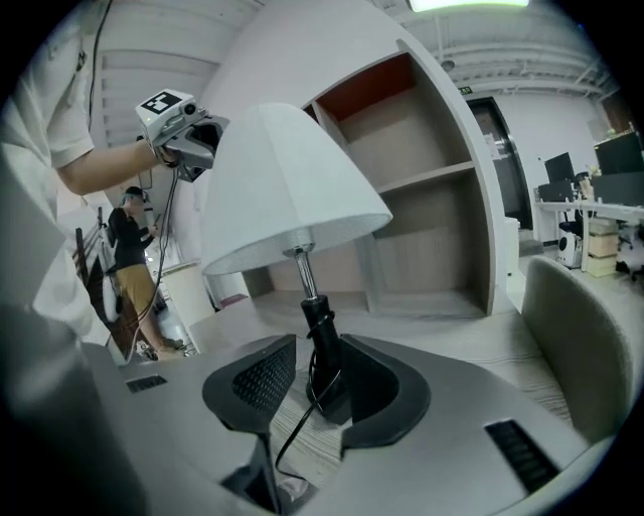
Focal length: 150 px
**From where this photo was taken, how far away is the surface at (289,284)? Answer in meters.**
0.726 m.

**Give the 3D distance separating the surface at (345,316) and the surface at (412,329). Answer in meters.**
0.165 m.

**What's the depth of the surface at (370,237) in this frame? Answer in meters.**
0.390 m.

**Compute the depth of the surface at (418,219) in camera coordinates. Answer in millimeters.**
343 mm.

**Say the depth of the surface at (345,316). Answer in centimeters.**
37.5 cm.

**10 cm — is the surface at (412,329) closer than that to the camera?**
No.

